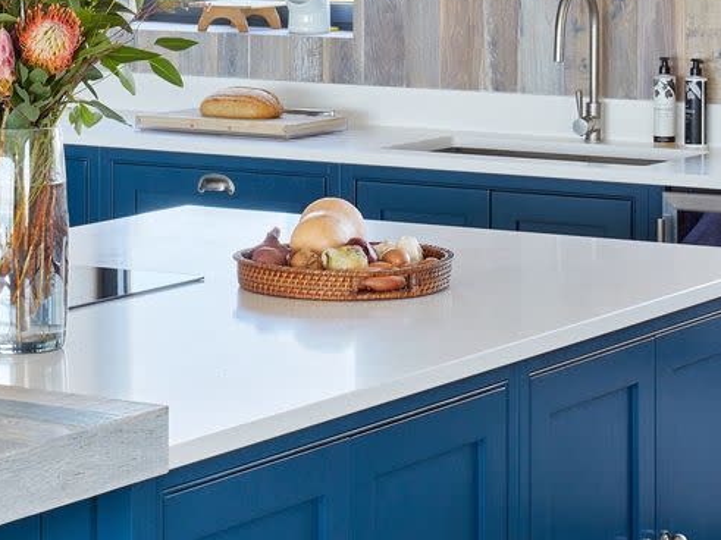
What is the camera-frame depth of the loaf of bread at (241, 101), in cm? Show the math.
Edges: (198, 108), (284, 108)
Real size across the view ~ 21.2 cm
Size in the image = 284 - 198 = 86 px
Focal length ~ 2490 px
Depth = focal length * real size / size in the image = 2490 * 21.2 / 86 = 613.8 cm
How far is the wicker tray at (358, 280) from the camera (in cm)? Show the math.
Edges: (237, 276), (452, 268)
Real size across the view ~ 32.1 cm
Size in the image = sqrt((452 - 237)**2 + (276 - 268)**2) = 215 px
Depth = focal length * real size / size in the image = 2490 * 32.1 / 215 = 371.8 cm
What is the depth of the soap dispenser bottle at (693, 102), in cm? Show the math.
Edges: (696, 57), (695, 147)
Real size across the view ~ 20.9 cm
Size in the image = sqrt((696 - 695)**2 + (147 - 57)**2) = 90 px
Depth = focal length * real size / size in the image = 2490 * 20.9 / 90 = 578.2 cm
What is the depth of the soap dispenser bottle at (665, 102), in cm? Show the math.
Edges: (665, 57), (665, 147)
Real size across the view ~ 21.0 cm
Size in the image = 147 - 57 = 90 px
Depth = focal length * real size / size in the image = 2490 * 21.0 / 90 = 581.0 cm
